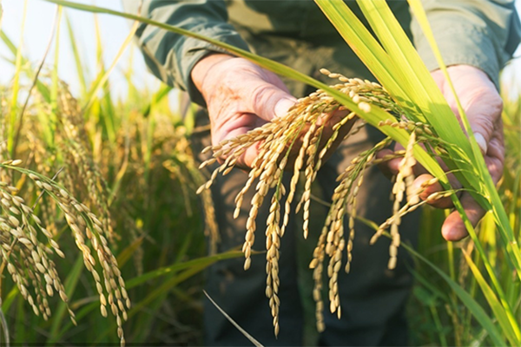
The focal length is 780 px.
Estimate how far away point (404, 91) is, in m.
0.61
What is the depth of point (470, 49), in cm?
85.8
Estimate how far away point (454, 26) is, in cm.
90.2
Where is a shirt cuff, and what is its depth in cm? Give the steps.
Position in the image: (200, 53)
Endpoints: (182, 81), (227, 30)
Size in the image = √((227 - 182)² + (81 - 30)²) = 68 px
Physical size ≈ 7.5 cm
Distance from the camera = focal length × physical size / size in the image = 780 × 7.5 / 68 = 86.0 cm
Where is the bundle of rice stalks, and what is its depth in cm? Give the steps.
Position in the image: (311, 162)
Endpoints: (246, 269), (384, 89)
Size in the image = √((384 - 246)² + (269 - 89)²) = 227 px
Physical size ≈ 17.4 cm
Distance from the camera = focal length × physical size / size in the image = 780 × 17.4 / 227 = 59.8 cm
